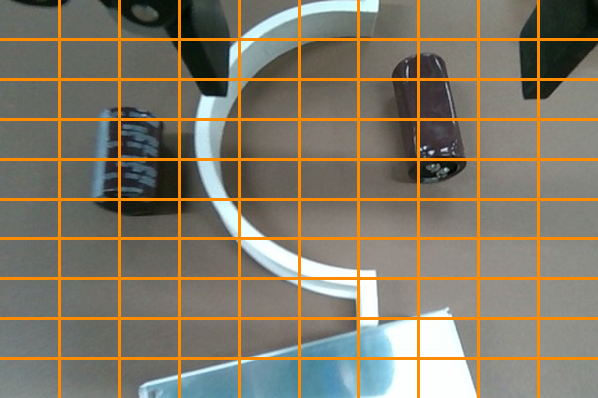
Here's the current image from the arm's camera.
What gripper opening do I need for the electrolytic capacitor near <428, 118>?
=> 2.8 cm
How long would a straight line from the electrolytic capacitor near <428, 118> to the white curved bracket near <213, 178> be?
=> 11.1 cm
